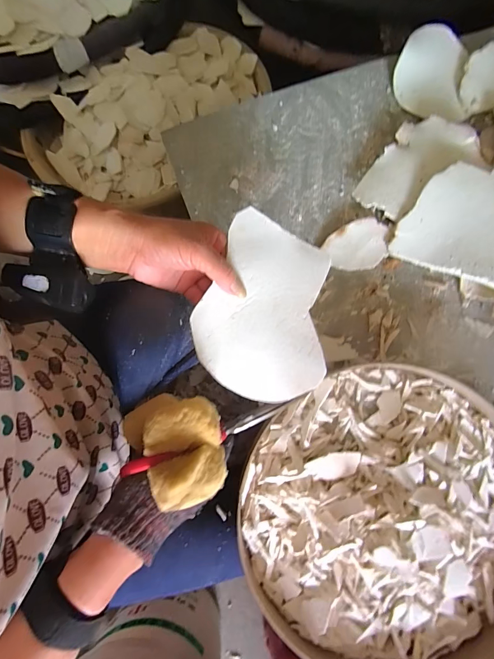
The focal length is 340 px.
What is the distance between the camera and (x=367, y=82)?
0.498 m

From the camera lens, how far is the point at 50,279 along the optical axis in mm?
282

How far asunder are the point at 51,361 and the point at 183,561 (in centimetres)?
27.4

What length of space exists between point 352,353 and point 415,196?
211 mm

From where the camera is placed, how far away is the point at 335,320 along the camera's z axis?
42.4 centimetres

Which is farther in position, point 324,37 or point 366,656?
point 324,37

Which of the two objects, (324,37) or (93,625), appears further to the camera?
(324,37)

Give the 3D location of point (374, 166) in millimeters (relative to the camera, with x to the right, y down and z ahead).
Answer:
(166, -212, 453)

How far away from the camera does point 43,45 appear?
0.773 metres

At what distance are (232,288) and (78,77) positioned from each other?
834 mm

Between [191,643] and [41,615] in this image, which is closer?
[41,615]

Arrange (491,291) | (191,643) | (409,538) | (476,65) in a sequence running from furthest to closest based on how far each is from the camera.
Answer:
(191,643), (476,65), (491,291), (409,538)

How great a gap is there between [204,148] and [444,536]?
541 millimetres

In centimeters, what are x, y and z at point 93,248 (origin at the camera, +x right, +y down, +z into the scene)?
(-13.1, -6.8, 29.0)

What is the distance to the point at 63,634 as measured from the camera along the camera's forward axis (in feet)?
0.747

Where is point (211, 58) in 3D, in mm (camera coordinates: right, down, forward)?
(-90, -686, 883)

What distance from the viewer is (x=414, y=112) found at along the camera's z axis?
482mm

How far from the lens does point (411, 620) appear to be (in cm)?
33.4

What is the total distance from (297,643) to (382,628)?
0.284ft

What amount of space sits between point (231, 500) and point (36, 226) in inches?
14.52

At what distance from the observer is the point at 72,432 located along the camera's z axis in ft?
0.948

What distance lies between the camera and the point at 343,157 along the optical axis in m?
0.471

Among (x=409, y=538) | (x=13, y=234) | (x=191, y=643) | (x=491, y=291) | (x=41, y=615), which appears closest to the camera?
(x=41, y=615)
